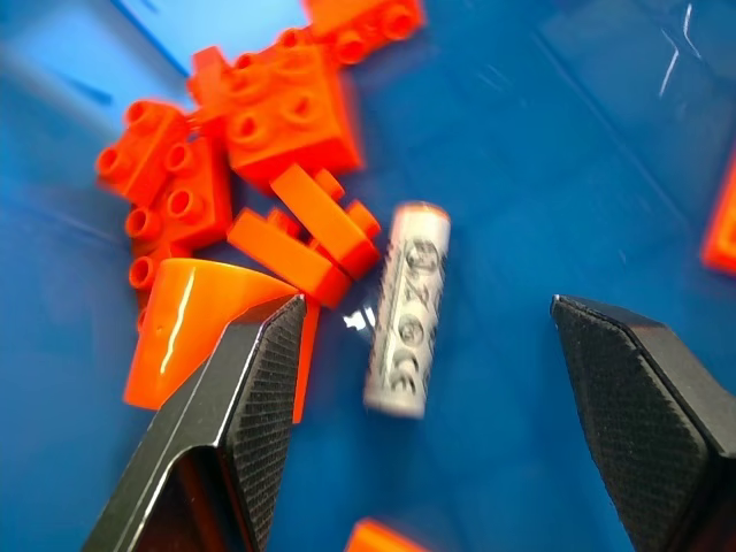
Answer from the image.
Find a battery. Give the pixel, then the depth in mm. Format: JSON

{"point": [405, 308], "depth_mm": 103}

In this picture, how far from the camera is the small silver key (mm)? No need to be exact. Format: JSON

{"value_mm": null}

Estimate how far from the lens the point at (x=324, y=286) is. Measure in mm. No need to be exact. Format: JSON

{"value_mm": 114}

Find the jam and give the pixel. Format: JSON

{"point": null}

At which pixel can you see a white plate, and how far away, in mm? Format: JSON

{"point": null, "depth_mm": null}

